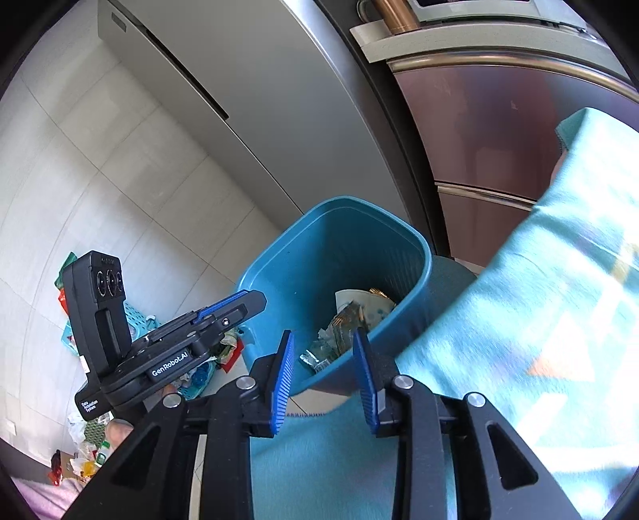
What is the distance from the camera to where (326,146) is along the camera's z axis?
526mm

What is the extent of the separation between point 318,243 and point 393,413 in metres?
0.278

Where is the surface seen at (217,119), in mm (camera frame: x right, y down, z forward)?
(-352, -532, 649)

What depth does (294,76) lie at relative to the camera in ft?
1.200

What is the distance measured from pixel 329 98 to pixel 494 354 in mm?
489

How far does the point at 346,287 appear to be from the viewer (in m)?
0.389

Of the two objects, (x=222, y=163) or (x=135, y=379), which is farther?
(x=222, y=163)

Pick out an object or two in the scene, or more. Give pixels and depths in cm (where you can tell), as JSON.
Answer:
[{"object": "gold snack wrapper", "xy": [346, 318], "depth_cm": 35.3}, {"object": "clear crinkled wrapper", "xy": [316, 356]}, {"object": "teal blanket", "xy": [538, 319]}]

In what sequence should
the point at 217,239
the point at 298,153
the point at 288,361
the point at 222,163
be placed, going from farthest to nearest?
the point at 217,239 → the point at 222,163 → the point at 298,153 → the point at 288,361

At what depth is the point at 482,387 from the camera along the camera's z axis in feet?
0.245

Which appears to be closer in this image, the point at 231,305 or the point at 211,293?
the point at 231,305

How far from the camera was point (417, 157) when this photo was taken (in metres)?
0.521

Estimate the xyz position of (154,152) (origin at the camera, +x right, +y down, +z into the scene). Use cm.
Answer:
(-75.3, -55.9, 81.2)

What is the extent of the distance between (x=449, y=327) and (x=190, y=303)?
1.310 metres

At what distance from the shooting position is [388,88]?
38.9cm

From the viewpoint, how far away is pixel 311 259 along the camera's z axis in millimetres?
339

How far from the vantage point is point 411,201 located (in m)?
0.579

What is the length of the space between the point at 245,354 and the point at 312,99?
0.480 m
